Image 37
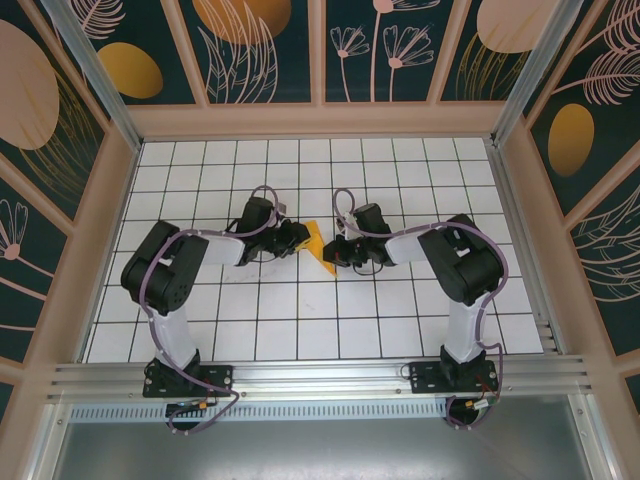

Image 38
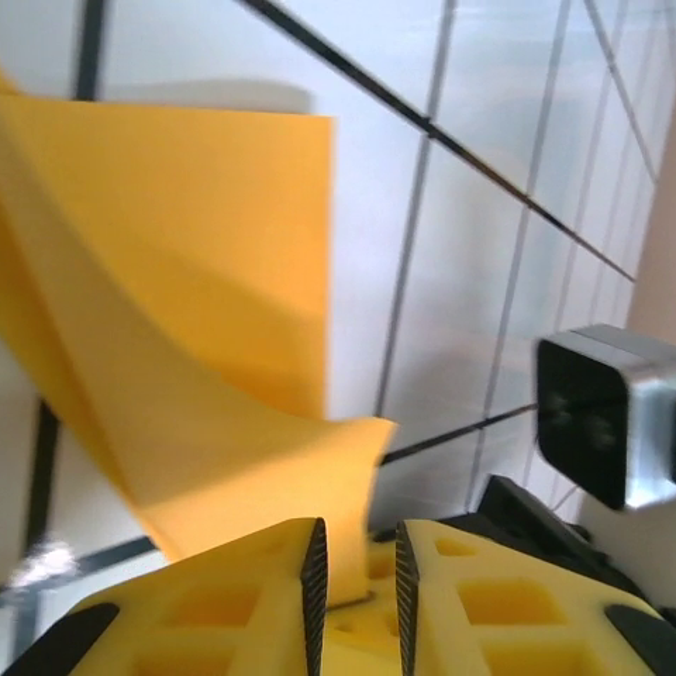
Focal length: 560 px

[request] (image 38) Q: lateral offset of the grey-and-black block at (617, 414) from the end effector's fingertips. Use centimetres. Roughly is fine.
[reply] Right by 6 cm.
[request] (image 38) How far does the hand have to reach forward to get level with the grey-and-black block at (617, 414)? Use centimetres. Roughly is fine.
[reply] ~5 cm.
